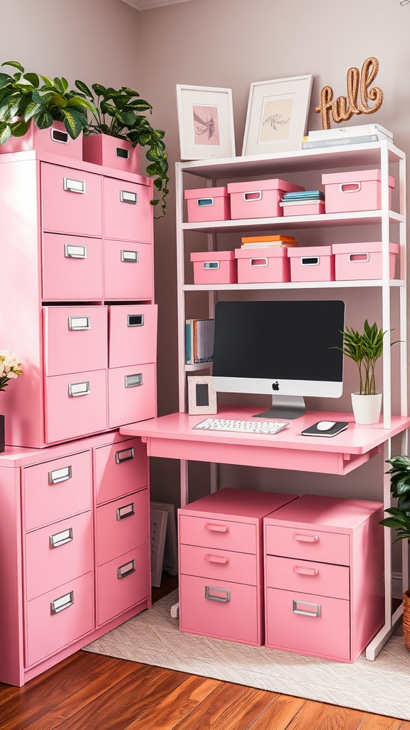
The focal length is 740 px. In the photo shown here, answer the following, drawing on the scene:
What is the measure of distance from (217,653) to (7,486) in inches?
38.9

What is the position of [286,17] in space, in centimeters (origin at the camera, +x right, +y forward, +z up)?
(36, 327, 155)

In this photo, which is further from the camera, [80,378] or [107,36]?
[107,36]

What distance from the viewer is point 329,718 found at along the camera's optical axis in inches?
88.7

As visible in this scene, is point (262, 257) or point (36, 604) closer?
point (36, 604)

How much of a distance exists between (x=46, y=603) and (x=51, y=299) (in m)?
1.05

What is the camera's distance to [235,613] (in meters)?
2.76

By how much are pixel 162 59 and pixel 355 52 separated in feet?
3.28

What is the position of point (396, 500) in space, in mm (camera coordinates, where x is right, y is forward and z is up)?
(811, 3121, -576)

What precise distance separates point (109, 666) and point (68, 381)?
102cm

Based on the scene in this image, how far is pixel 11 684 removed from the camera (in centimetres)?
246

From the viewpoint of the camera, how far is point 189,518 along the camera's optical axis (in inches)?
112

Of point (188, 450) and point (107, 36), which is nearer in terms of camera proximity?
point (188, 450)

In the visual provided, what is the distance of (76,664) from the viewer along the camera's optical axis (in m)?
2.62

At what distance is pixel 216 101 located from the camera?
323cm

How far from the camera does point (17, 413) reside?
256 centimetres

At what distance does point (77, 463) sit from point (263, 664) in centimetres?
97

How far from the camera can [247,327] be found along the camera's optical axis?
3.10 m

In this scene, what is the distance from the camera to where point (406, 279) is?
306 cm

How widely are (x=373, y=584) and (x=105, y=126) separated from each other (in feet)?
6.87

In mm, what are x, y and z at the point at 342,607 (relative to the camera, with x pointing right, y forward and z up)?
(481, 2568, -847)
